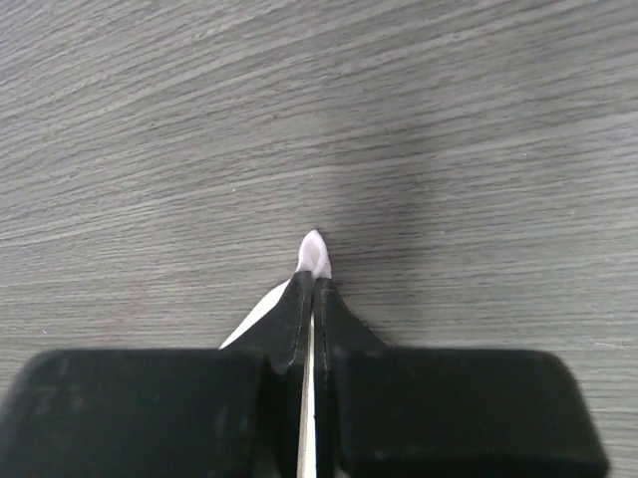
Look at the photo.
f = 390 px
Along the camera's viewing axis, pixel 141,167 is 169mm out.
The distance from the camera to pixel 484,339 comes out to 139mm.
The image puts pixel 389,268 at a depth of 143mm.
